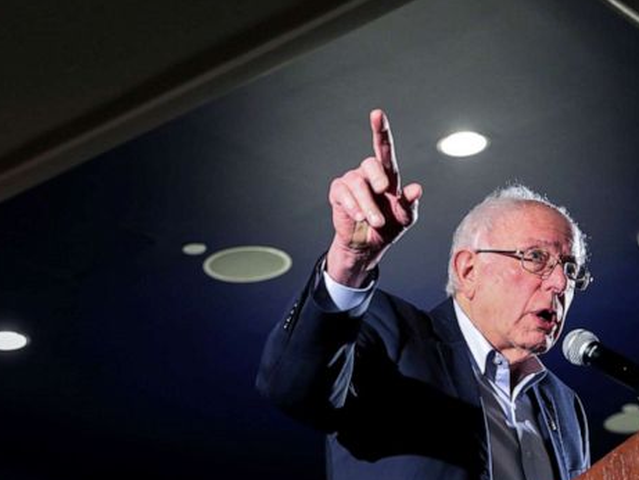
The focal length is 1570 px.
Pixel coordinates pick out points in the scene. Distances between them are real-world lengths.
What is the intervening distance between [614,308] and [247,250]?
1.32 metres

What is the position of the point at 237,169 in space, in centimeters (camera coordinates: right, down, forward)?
(-21, -18, 418)

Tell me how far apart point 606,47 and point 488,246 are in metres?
1.66

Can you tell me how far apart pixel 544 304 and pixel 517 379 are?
11 centimetres

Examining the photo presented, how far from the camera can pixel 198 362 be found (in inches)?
210

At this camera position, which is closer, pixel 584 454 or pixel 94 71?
pixel 584 454

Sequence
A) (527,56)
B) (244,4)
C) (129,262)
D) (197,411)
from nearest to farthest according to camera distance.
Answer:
(244,4)
(527,56)
(129,262)
(197,411)

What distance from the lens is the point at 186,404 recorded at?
18.6 ft

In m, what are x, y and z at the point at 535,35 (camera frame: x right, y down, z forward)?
(0.51, -0.48, 3.68)

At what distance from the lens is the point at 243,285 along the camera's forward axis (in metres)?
4.83

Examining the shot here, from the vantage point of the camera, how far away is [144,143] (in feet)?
13.2

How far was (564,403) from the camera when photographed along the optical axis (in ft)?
6.87

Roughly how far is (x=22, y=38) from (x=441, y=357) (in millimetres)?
1552

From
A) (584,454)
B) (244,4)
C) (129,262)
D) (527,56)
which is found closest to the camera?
(584,454)

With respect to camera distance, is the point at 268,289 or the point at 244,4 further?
the point at 268,289

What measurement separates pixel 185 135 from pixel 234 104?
188 millimetres

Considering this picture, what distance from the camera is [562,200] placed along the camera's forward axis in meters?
4.43

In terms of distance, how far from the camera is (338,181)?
5.05 ft

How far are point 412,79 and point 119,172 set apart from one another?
2.75ft

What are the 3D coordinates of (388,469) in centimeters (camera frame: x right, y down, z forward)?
(8, 26, 178)

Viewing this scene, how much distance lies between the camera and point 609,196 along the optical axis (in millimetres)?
4408

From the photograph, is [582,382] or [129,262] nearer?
[129,262]

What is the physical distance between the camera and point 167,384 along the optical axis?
5509 millimetres
